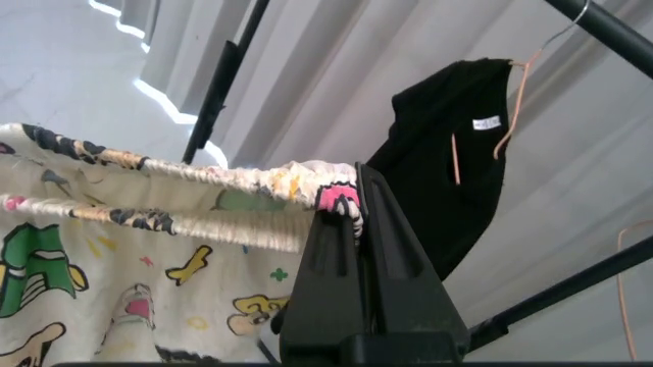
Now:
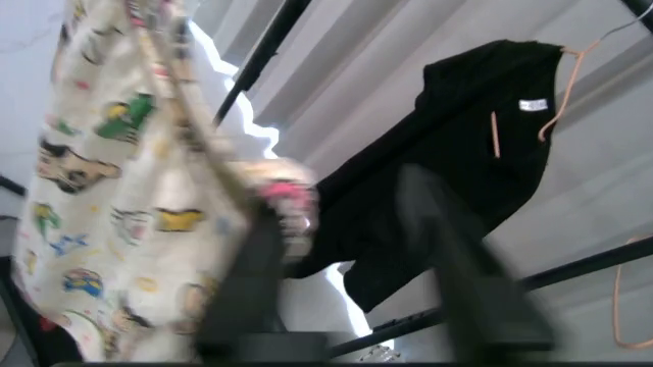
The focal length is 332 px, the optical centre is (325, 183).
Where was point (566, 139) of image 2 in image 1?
[531, 134]
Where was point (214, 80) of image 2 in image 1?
[177, 133]
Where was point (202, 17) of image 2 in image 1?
[149, 74]
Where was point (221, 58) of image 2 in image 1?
[180, 111]
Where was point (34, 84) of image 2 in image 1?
out of view
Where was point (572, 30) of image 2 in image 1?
[512, 30]
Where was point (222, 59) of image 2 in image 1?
[181, 111]
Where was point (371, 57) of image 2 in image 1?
[326, 86]
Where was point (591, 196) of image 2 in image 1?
[567, 186]
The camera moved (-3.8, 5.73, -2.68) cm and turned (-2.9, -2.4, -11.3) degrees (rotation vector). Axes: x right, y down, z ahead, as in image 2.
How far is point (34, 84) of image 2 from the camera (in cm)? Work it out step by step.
In image 1: out of view, so can't triangulate
Depth by eye ≈ 98.5 cm
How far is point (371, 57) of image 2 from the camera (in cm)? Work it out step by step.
In image 1: (326, 86)
Lens distortion: small
With the camera's turn undone = (326, 86) rotated by (2.9, 2.4, 11.3) degrees = (361, 71)
Parallax in y = 71 - 57 = 14 px
Pixels from centre = 71 - 183 = -112 px
Depth = (focal length · move down - pixels from centre · move ahead) / parallax = (332 · 5.73 - (-112) · (-2.68)) / 14 = (1902.36 - 300.16) / 14 = 1602.2 / 14 = 114.4 cm
